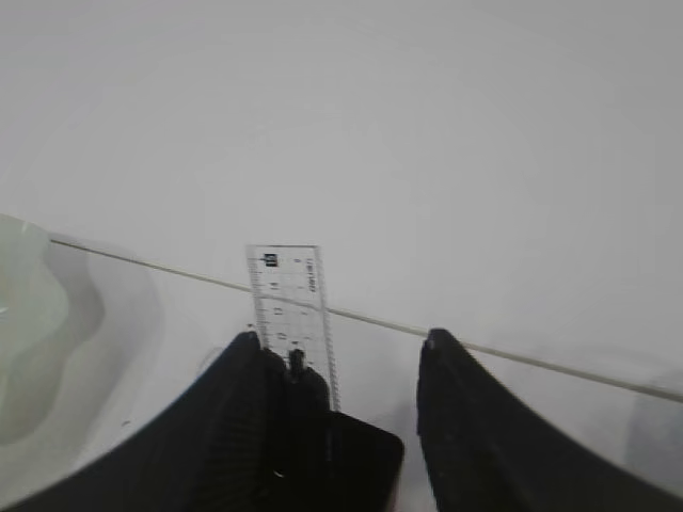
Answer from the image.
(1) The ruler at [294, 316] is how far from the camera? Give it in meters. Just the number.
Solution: 0.185
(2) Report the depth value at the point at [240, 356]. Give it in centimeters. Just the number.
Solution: 10.2
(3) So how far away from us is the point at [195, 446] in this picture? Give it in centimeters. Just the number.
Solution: 7.4
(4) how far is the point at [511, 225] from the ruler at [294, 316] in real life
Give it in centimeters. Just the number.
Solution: 26.0
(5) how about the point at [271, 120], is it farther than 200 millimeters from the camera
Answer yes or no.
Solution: Yes.
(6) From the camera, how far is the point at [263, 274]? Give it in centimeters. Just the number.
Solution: 18.5
